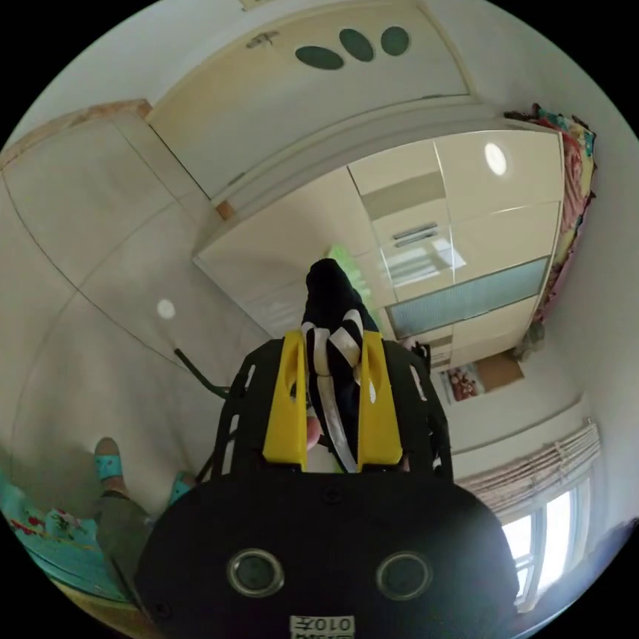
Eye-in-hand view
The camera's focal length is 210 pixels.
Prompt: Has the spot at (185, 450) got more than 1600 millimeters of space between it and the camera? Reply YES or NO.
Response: NO

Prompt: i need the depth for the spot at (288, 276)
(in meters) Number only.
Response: 1.368

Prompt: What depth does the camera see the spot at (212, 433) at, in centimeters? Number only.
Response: 95.6

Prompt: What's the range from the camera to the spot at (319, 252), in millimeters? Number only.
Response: 1224

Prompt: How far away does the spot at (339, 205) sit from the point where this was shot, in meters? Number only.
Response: 1.025

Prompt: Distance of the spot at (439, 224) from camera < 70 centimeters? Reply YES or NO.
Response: NO

